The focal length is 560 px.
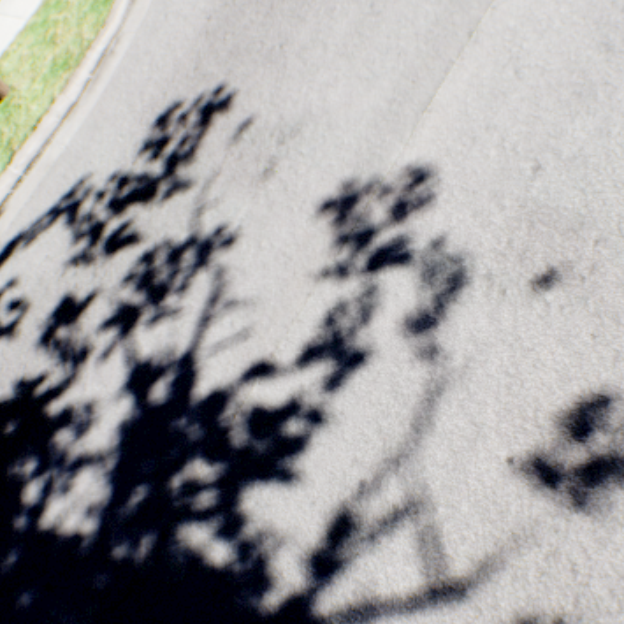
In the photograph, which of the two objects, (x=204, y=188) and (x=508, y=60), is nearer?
(x=508, y=60)

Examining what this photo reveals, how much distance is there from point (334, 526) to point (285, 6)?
4836mm

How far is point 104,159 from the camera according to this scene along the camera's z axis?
616cm

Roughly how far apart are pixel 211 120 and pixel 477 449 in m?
4.00

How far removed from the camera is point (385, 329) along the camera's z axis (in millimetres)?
3630

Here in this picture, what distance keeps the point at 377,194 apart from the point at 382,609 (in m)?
2.75

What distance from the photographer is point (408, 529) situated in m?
3.02

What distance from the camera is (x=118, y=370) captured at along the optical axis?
15.6 ft

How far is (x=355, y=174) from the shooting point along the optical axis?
4.32 meters

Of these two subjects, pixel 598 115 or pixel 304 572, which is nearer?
pixel 304 572

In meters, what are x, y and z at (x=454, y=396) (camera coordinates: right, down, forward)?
(0.85, 0.50, 3.21)

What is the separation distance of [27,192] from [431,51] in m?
4.61

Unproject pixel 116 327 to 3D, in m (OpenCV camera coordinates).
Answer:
(-1.59, 0.15, 4.97)

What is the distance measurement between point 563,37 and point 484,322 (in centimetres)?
219

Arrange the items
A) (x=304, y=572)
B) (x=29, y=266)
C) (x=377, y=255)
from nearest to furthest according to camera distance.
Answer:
(x=304, y=572)
(x=377, y=255)
(x=29, y=266)

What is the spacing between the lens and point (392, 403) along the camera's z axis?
3391 millimetres

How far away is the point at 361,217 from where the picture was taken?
4.12m

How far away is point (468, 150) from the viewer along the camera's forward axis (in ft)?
12.8

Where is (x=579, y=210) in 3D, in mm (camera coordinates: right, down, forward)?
(1636, -621, 3289)

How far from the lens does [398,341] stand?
11.6 ft

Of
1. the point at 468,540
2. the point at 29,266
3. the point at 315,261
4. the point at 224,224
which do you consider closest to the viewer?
the point at 468,540

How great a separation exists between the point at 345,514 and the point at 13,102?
21.9ft

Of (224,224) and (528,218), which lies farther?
(224,224)
